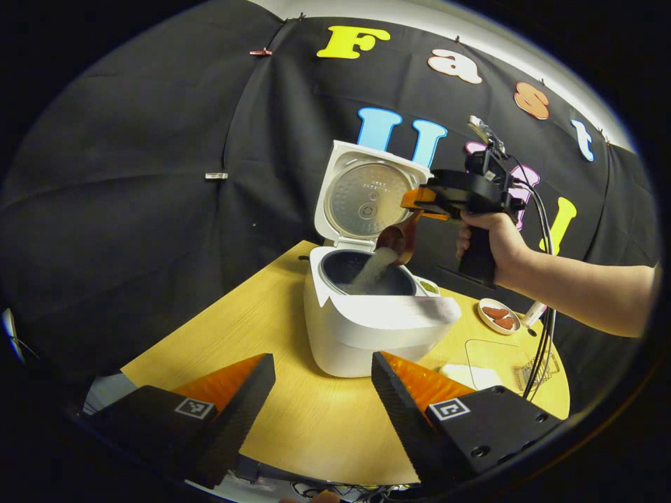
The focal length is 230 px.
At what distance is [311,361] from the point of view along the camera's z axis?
0.371 meters

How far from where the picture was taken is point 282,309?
49.5cm

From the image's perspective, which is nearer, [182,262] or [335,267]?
[335,267]

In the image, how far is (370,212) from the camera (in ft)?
1.637

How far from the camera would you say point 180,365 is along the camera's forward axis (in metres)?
0.266

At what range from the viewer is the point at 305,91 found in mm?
662

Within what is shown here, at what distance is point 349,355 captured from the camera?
293 mm

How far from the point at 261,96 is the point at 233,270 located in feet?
2.929

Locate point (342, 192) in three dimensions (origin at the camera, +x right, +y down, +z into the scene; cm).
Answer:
(1.5, -14.2, 45.6)

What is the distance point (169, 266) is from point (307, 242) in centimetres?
57.0

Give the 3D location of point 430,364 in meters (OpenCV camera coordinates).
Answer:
(0.221, 0.287, 0.412)

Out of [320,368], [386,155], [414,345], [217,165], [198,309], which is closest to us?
[414,345]

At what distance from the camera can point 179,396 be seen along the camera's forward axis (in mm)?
62

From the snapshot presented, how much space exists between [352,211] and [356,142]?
0.435 m

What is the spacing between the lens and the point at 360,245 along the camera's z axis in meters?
0.537

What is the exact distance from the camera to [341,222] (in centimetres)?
49.9

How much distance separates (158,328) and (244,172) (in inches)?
33.26

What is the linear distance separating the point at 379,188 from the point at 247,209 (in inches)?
24.49

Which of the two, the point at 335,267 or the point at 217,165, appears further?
the point at 217,165

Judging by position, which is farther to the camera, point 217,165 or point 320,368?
point 217,165

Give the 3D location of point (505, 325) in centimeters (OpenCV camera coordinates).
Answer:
(60.1, 28.7, 56.8)

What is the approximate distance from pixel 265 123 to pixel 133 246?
721mm

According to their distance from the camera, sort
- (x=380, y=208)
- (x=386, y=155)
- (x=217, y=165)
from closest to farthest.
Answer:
(x=386, y=155)
(x=380, y=208)
(x=217, y=165)
